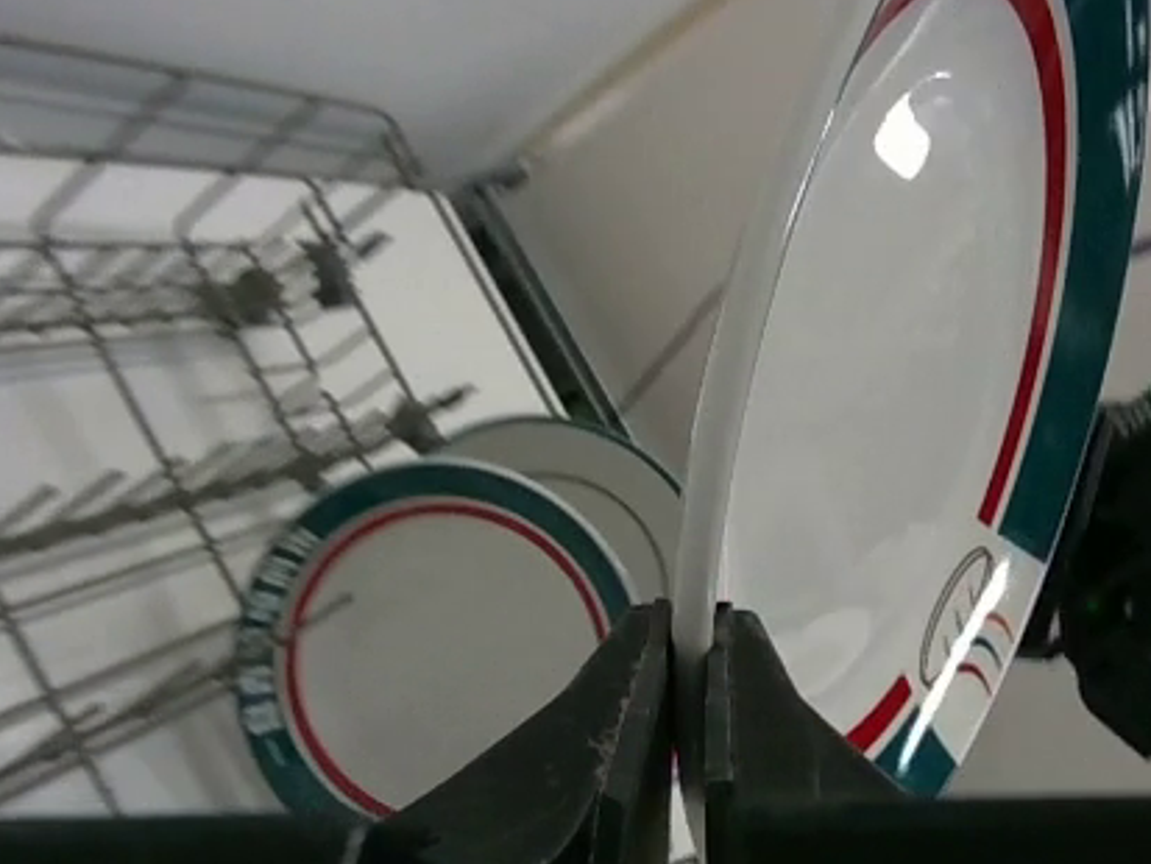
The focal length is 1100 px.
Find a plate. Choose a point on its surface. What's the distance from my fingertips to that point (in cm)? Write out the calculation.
Where the fingertips would meet: at (691, 627), depth ≈ 14.9 cm
Plate: at (436, 595), depth ≈ 51.5 cm
Forward = object depth − fingertip depth = 51.5 − 14.9 = 36.6 cm
Right of the fingertips ≈ -13.7 cm
Down from the fingertips ≈ 3.1 cm
Distance = √(forward² + right² + down²) = √(36.6² + (-13.7)² + 3.1²) = 39.2 cm
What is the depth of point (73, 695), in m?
0.482
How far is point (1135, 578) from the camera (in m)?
0.480
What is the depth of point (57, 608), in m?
0.494
